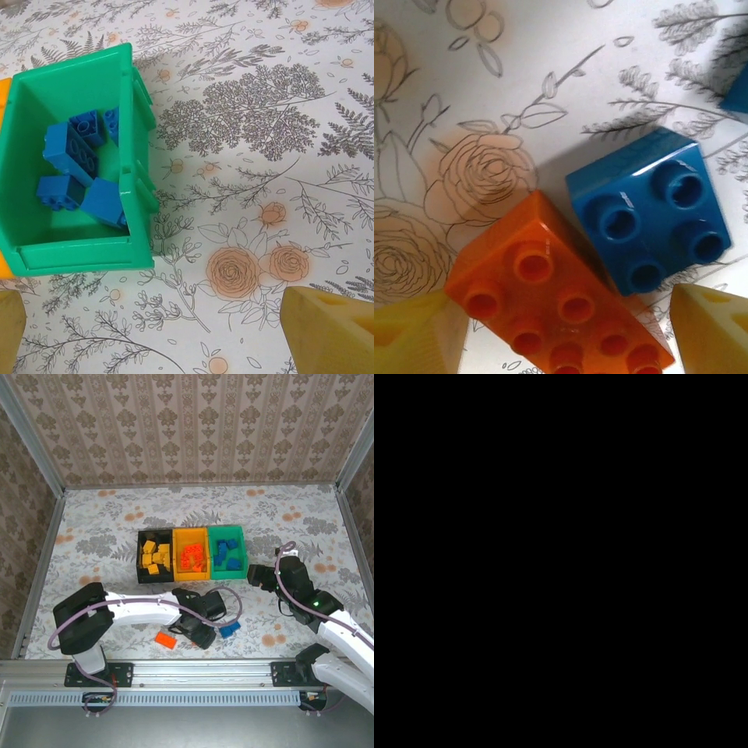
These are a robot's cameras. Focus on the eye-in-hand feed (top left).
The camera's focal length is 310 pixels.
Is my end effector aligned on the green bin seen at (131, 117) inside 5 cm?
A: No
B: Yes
B
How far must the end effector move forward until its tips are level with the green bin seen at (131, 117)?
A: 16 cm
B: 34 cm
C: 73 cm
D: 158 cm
A
